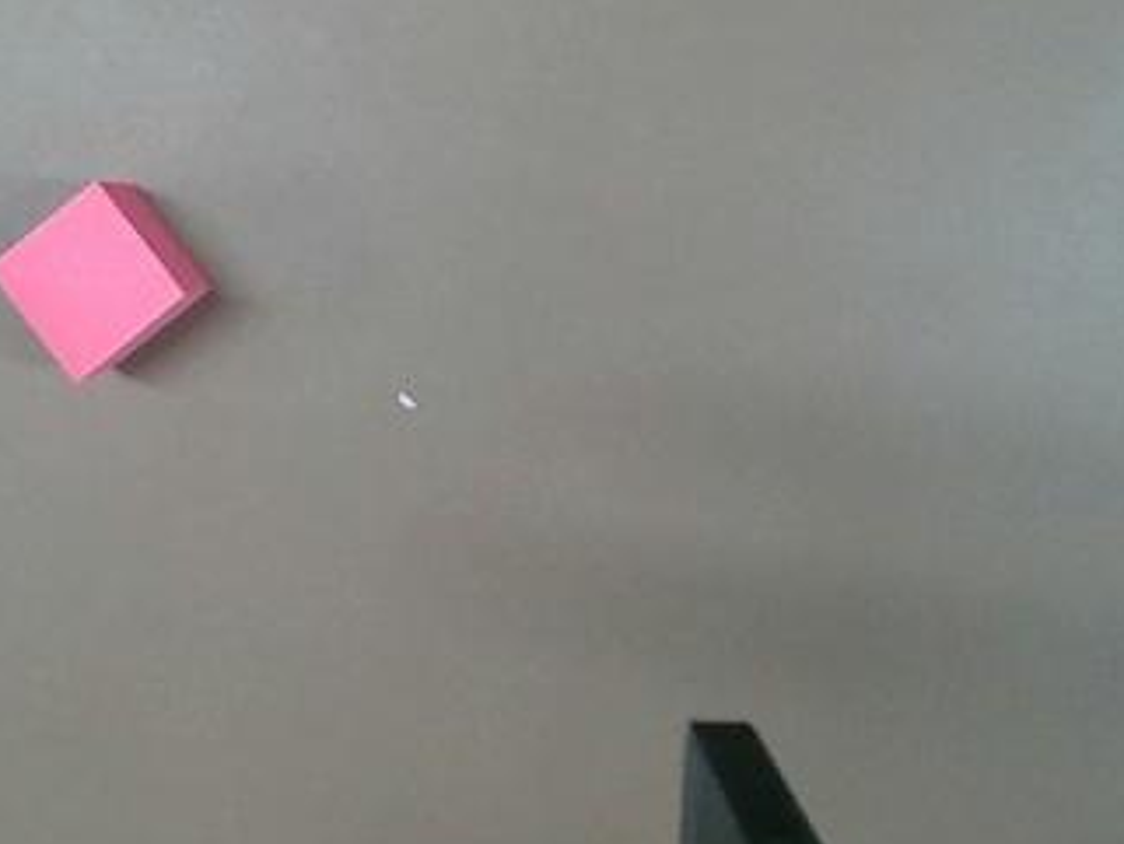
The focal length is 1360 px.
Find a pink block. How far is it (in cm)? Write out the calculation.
Position in the image: (99, 278)
Endpoints: (53, 216), (146, 339)
Size in the image = √((146 - 53)² + (339 - 216)²) = 154 px
Physical size ≈ 6.4 cm
Distance = focal length · physical size / size in the image = 1360 · 6.4 / 154 = 56.5 cm
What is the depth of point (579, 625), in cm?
61.2
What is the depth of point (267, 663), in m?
0.621
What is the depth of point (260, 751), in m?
0.623
